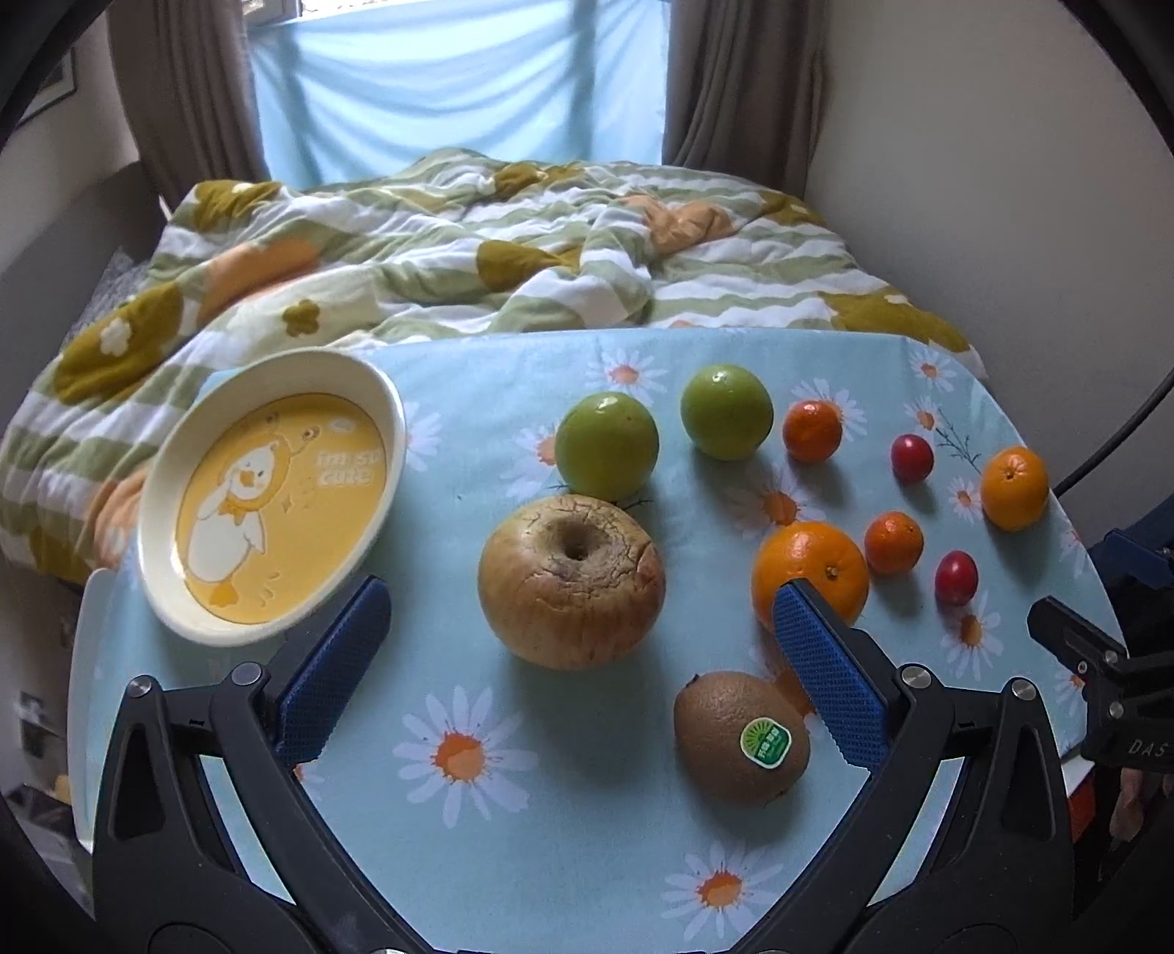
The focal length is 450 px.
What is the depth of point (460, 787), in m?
0.147
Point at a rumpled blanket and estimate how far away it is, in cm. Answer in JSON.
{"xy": [478, 249], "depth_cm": 65.1}
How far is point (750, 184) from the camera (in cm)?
103.2
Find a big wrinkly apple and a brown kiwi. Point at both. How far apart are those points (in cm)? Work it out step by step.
Big wrinkly apple: pixel (571, 581), depth ≈ 14.7 cm
Brown kiwi: pixel (742, 736), depth ≈ 13.4 cm
Gap across the image ≈ 8.7 cm
Depth gap = 14.7 - 13.4 = 1.3 cm
Straight-line distance = sqrt(gap across the image^2 + depth gap^2) = sqrt(8.7^2 + 1.3^2) = 8.8 cm
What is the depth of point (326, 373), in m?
0.262
